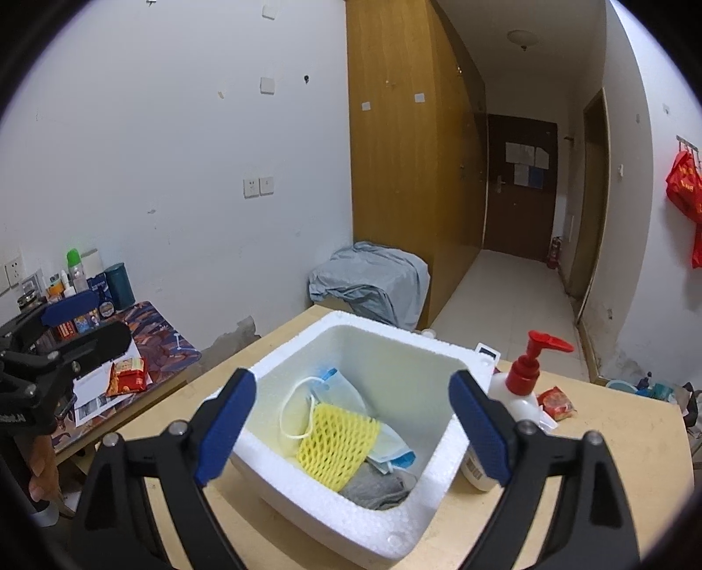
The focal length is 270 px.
[request] Quick one: depth of the spot at (388, 99)? Round it. Answer in a sentence.
[reply] The camera's distance to the spot at (388, 99) comes out to 130 cm.
[request] Could you estimate how far the spot at (201, 240) is from the camera? Round it. Answer in a sentence.
[reply] The distance between the lens and the spot at (201, 240) is 96 cm.
[request] depth from camera for the spot at (416, 159)
Round it. Answer in a sentence.
[reply] The depth at the spot at (416, 159) is 139 cm.
[request] I want to know how far the pump bottle at (516, 397) is from the camera. Round it. Answer in a sentence.
[reply] The pump bottle at (516, 397) is at a depth of 18 cm.
